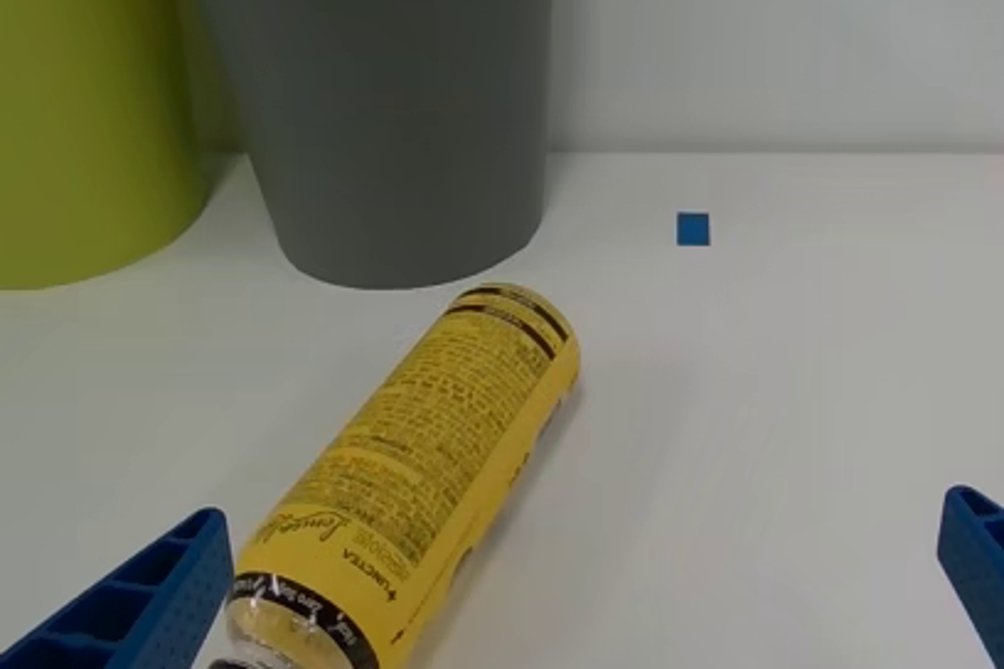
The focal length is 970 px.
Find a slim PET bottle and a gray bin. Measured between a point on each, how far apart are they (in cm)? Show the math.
Slim PET bottle: at (417, 498), depth: about 31.3 cm
Gray bin: at (377, 33), depth: about 43.4 cm
Difference across the image: about 18.2 cm
Depth difference = 43.4 - 31.3 = 12.1 cm
Distance = sqrt(difference across the image^2 + depth difference^2) = sqrt(18.2^2 + 12.1^2) = 21.9 cm
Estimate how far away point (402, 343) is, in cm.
47.7
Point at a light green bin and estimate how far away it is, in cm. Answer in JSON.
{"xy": [75, 52], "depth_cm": 47.3}
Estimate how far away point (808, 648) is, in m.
0.326
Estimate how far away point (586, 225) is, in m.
0.574
